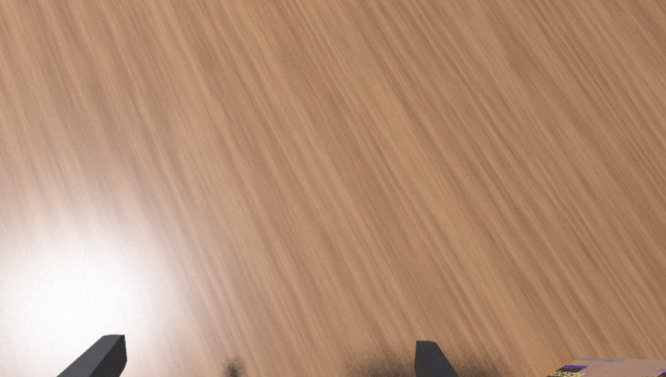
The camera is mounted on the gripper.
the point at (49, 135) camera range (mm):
179
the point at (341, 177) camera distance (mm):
198
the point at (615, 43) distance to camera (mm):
261
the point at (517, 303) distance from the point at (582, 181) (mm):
75
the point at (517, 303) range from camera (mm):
195
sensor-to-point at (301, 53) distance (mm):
216
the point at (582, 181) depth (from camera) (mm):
223
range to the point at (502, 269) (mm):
199
